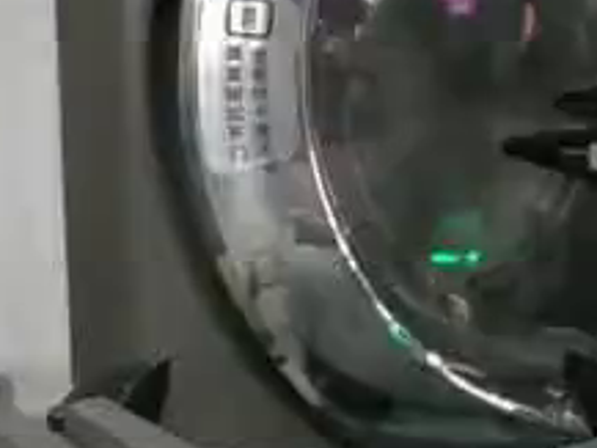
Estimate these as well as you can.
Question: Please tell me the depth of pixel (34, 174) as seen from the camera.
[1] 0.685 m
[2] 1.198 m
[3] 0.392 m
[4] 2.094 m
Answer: 2

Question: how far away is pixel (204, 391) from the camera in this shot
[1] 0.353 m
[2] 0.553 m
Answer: 2

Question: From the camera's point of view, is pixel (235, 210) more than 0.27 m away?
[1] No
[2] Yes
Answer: 2

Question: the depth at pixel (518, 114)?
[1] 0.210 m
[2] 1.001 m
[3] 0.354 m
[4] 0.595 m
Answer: 4

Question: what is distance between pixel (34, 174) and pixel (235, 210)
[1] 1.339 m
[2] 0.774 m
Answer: 2

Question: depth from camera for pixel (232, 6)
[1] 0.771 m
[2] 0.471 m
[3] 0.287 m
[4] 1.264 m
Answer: 2

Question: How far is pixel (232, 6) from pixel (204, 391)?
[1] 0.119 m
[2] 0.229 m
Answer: 2

